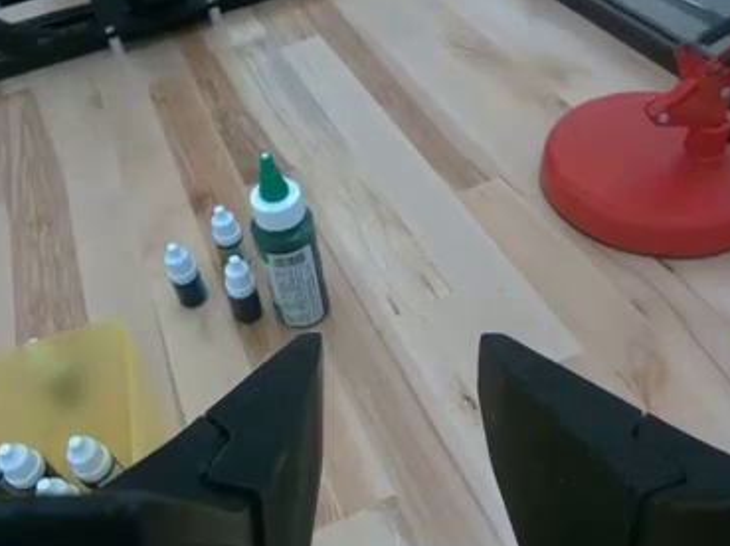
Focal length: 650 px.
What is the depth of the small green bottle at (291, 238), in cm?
34.6
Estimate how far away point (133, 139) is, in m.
0.551
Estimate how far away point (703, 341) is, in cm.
35.6
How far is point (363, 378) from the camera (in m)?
0.365
